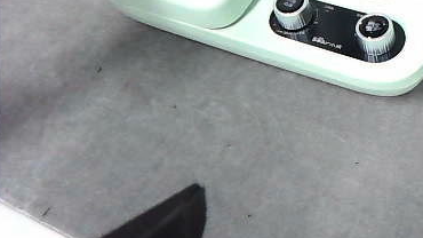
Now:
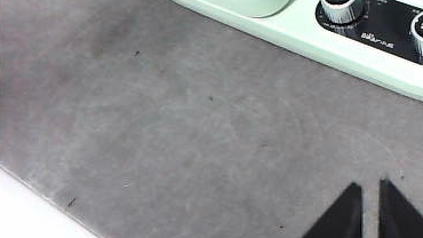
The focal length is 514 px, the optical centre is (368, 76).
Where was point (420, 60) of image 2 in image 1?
[365, 57]
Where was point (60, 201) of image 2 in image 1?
[34, 212]
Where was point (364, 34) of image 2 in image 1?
[314, 38]
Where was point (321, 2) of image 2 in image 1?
[274, 12]
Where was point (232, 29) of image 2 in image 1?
[191, 41]
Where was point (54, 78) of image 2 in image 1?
[18, 98]
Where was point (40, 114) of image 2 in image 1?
[7, 133]
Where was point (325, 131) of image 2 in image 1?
[284, 127]
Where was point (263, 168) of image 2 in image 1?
[229, 166]
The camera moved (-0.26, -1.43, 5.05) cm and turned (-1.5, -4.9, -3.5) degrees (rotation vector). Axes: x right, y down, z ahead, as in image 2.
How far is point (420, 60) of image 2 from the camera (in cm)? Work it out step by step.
In image 1: (365, 57)
Lens distortion: small
Without the rotation = (365, 57) rotated by (1.5, 4.9, 3.5) degrees = (411, 45)
Shift in y = 45 − 60 = -15 px
Pixels from centre = 45 − 76 = -31 px
Depth = (focal length × move down − pixels from centre × move ahead) ÷ shift = (514 × (-1.43) − (-31) × 5.05) ÷ (-15) = (-735.02 − (-156.55)) ÷ (-15) = -578.47 ÷ (-15) = 38.6 cm
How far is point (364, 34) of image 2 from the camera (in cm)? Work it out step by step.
In image 1: (314, 38)
Lens distortion: small
Without the rotation = (314, 38) rotated by (1.5, 4.9, 3.5) degrees = (361, 23)
Shift in y = 23 − 34 = -11 px
Pixels from centre = 23 − 76 = -53 px
Depth = (focal length × move down − pixels from centre × move ahead) ÷ shift = (514 × (-1.43) − (-53) × 5.05) ÷ (-11) = (-735.02 − (-267.65)) ÷ (-11) = -467.37 ÷ (-11) = 42.5 cm
